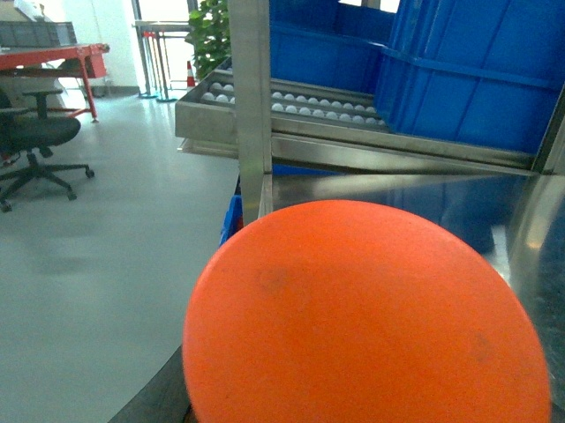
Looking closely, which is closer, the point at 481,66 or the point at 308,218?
the point at 308,218

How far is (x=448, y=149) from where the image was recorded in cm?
75.6

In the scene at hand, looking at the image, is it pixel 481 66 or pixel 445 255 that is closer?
pixel 445 255

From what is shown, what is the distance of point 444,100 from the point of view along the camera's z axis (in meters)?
0.759

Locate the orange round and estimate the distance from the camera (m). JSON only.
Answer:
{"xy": [367, 316], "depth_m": 0.062}

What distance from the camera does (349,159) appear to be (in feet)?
2.373

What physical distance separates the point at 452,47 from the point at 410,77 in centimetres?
9.4

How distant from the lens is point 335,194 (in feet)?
2.108

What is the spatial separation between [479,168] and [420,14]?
0.347 metres

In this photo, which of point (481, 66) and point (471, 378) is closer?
point (471, 378)

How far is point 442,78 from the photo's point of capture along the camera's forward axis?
73.4 cm

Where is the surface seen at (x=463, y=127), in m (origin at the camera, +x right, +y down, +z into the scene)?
(0.385, -0.205, 0.786)

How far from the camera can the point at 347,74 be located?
1176mm

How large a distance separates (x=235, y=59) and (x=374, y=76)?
73.0 cm

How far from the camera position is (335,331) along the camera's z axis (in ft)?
0.200

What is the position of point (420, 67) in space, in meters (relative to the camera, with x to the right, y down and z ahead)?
(0.267, -0.311, 0.722)

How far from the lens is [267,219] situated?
8.1 cm
